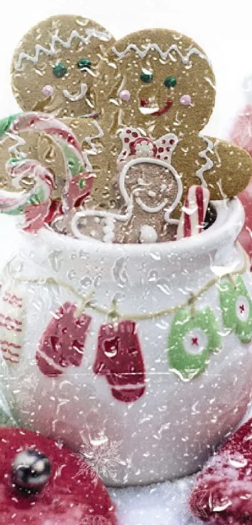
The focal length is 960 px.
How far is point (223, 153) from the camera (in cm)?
42.4
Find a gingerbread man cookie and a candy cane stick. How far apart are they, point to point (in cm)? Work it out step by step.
Gingerbread man cookie: at (59, 65), depth ~ 41.4 cm
Candy cane stick: at (193, 211), depth ~ 41.7 cm
Offset in the image plane ~ 8.6 cm
Depth offset = 41.7 - 41.4 = 0.3 cm
Distance = sqrt(offset in the image plane**2 + depth offset**2) = sqrt(8.6**2 + 0.3**2) = 8.6 cm
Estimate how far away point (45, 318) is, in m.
0.401
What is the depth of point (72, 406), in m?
0.406
